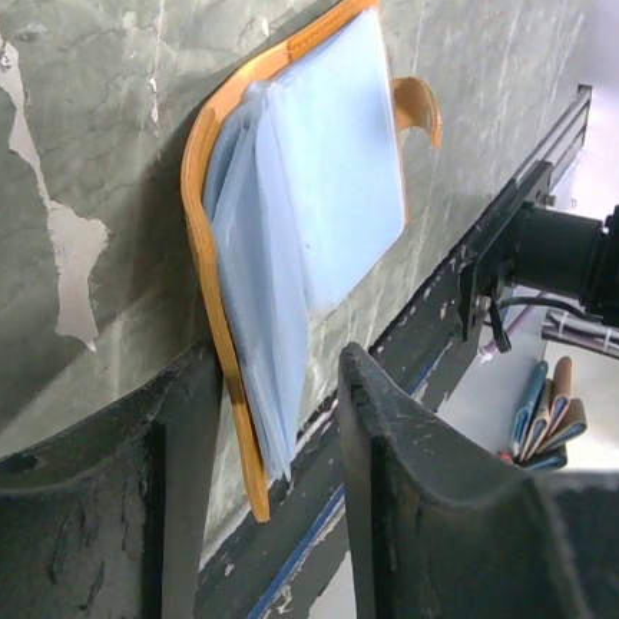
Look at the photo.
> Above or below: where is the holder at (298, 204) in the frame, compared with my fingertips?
above
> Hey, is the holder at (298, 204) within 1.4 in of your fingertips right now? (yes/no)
no
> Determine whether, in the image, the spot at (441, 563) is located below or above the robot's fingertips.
below
